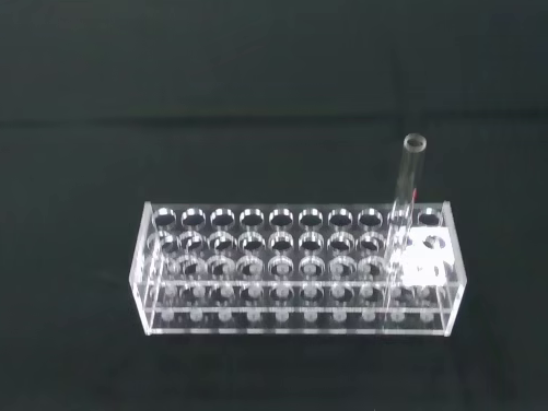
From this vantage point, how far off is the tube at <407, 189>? 49.9 cm
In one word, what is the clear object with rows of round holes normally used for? Holding
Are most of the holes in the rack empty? Yes, most of the holes in the rack are empty.
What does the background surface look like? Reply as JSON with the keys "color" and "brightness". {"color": "black", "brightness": "dark"}
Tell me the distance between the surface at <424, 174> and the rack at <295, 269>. 21.1 cm
